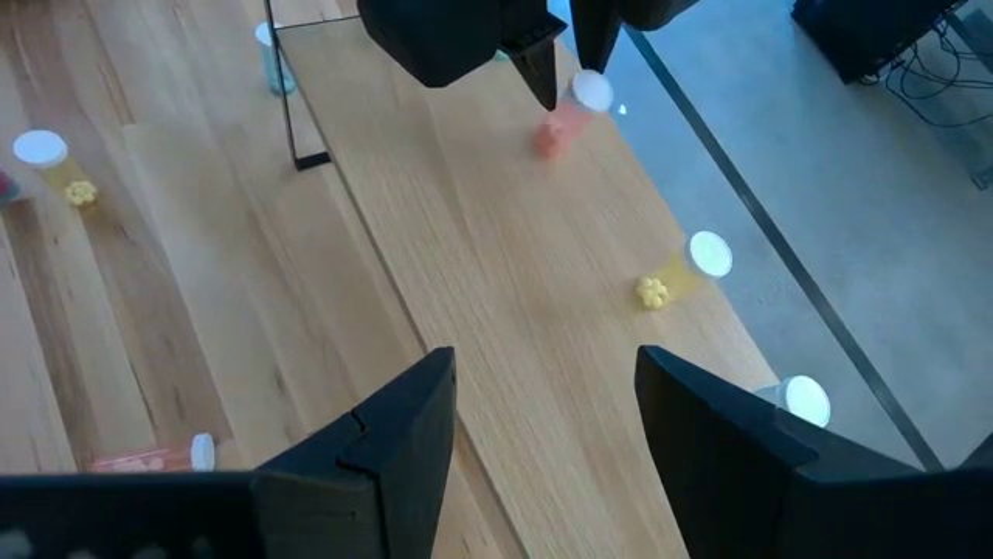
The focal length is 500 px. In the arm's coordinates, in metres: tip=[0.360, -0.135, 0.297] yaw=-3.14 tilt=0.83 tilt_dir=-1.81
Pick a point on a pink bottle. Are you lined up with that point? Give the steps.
Pink bottle: pixel (587, 100)
Going straight down, the gripper lands at: (415, 472)
Error right in the image: about 0.062 m
Error up in the image: about 0.184 m
Image right, in the arm's axes = (cos(yaw), sin(yaw)) = (cos(-3.14), sin(-3.14)) = (-1.000, -0.002)
Image up, in the arm's axes = (-sin(yaw), cos(yaw)) = (0.002, -1.000)
Move = error right * image right + error up * image up = 0.062 * (-1.000, -0.002) + 0.184 * (0.002, -1.000) = (-0.062, -0.184) m
Goal = tip + move = (0.360, -0.135) + (-0.062, -0.184) = (0.298, -0.319) m
Length of the move = sqrt((-0.062)^2 + (-0.184)^2) = 0.194 m
Lined up (within 0.02 m)? 0.194 >= 0.02, so no
